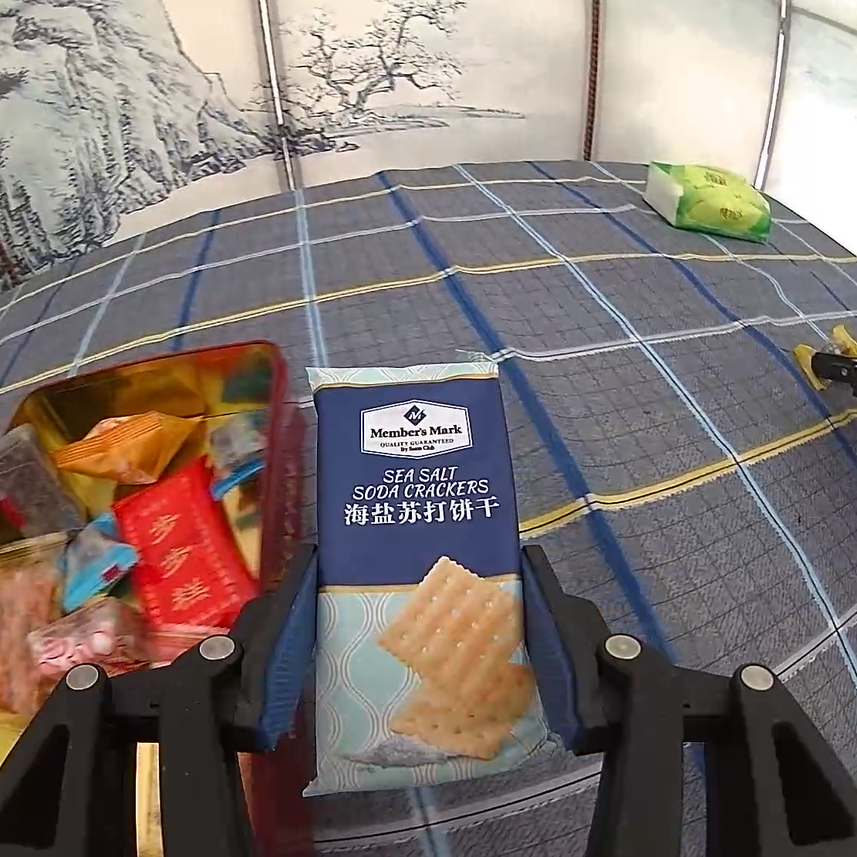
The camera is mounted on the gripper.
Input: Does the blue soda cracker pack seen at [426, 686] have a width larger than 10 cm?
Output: no
